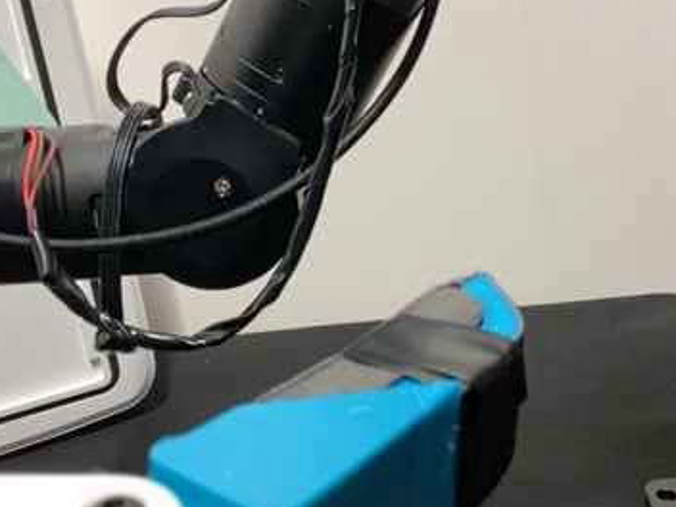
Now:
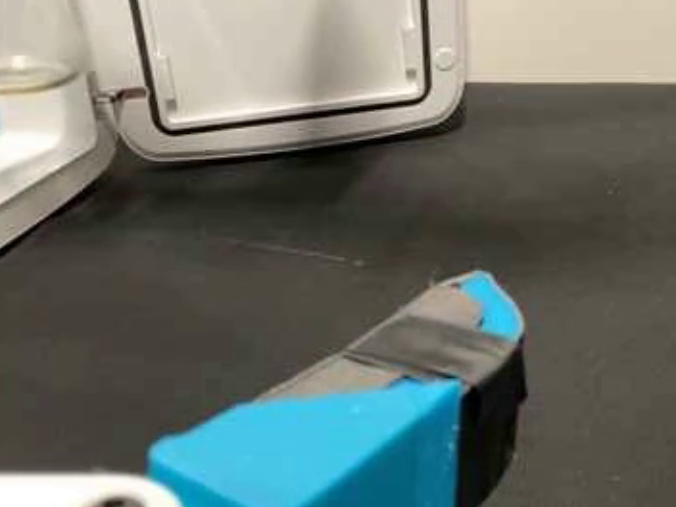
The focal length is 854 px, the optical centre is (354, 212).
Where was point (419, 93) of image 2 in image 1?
[106, 379]
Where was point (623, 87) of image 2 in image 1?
[325, 331]
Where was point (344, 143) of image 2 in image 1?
[25, 449]
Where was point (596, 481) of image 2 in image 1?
out of view
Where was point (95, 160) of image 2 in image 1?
out of view
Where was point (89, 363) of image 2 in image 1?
out of view
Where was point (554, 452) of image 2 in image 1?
out of view
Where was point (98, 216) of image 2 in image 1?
out of view
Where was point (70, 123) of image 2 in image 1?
out of view
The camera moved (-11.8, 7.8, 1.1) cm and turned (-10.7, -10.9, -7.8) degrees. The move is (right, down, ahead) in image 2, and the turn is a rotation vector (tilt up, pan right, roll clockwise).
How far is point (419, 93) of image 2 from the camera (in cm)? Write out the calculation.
Same point in image 1: (106, 379)
Lens distortion: small
Corrected for the turn = (106, 379) rotated by (10.7, 10.9, 7.8) degrees = (269, 192)
Disparity in x = 269 − 419 = -150 px
Pixels from centre = 269 − 354 = -85 px
Depth = (focal length × move right − pixels from centre × move ahead) ÷ disparity = (854 × (-11.8) − (-85) × 1.1) ÷ (-150) = (-10077.2 − (-93.5)) ÷ (-150) = -9983.7 ÷ (-150) = 66.6 cm
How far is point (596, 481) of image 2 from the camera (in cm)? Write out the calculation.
Same point in image 1: out of view, so can't triangulate
Estimated depth ≈ 31.3 cm
